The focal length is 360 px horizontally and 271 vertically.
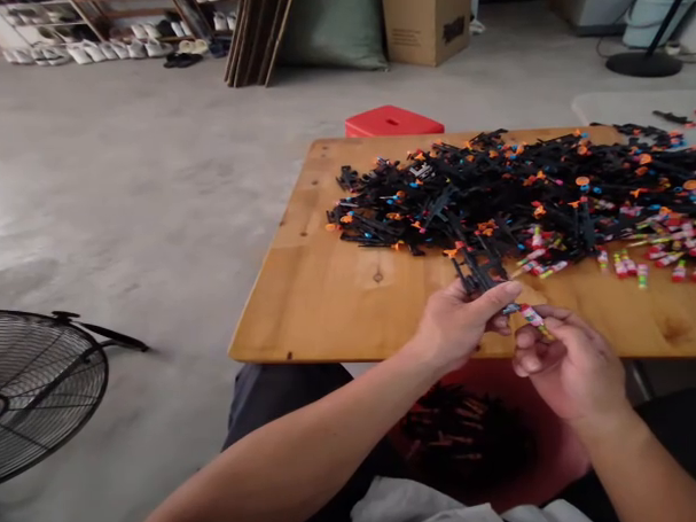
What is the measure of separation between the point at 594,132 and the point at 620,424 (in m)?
0.780

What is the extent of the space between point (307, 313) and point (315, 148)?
0.552 m

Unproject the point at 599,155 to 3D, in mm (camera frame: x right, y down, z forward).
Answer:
(405, -227, 531)

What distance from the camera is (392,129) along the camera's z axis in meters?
1.188

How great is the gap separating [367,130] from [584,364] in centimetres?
115.1

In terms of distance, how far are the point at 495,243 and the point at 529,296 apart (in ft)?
0.381

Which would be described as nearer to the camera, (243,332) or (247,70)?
(243,332)

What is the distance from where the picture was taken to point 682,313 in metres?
0.404

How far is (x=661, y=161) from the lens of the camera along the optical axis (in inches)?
20.11

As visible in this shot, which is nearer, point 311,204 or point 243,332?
point 243,332

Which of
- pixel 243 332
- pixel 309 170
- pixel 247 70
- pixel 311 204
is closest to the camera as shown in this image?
pixel 243 332

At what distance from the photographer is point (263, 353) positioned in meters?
0.498

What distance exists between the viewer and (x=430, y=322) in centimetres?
34.2

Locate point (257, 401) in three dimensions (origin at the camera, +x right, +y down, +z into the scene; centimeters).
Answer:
(-10.9, 23.2, 47.5)

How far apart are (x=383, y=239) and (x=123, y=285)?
1.180 meters

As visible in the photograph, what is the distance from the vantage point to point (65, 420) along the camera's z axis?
1042 mm

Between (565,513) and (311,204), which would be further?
(311,204)

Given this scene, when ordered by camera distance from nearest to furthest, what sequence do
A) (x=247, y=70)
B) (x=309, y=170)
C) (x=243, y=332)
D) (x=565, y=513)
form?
(x=565, y=513) < (x=243, y=332) < (x=309, y=170) < (x=247, y=70)

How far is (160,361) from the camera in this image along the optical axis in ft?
3.752

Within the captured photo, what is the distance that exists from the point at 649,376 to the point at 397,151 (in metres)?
0.841

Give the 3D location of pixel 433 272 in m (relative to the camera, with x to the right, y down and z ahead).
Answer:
(0.131, 0.023, 0.537)

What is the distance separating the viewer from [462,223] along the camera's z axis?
0.540 meters

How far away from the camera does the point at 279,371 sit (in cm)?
48.7
